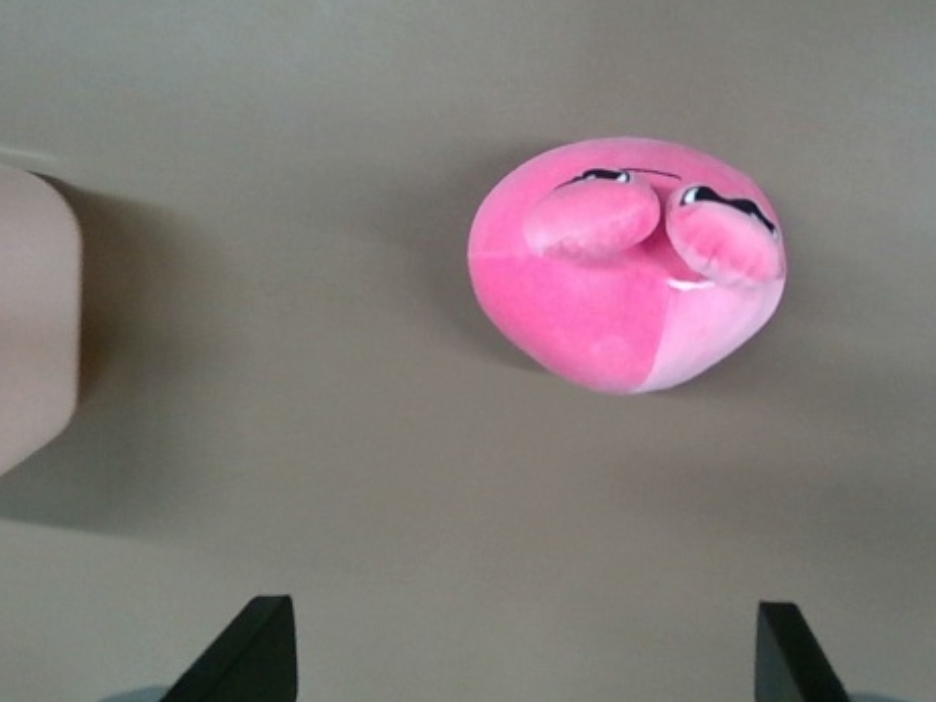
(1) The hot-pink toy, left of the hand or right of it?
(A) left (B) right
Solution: (B)
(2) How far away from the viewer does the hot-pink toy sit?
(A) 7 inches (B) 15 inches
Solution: (B)
